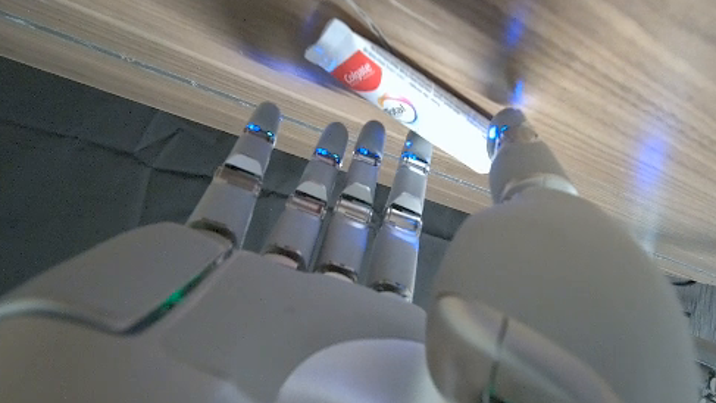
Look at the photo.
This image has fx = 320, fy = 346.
Input: Please determine whether point (546, 36) is closer to the camera than point (41, 214). Write 1 for yes and 0 for no.
Output: 1
Input: delta depth point (158, 71) vs point (308, 8), in cm?
Output: 16.1
Input: Would you say point (27, 99) lies more than 30 centimetres from where the camera is? Write 1 for yes and 0 for no.
Output: 1
Input: Give me the range from the camera to point (447, 83). In cm, please.
Output: 13.6
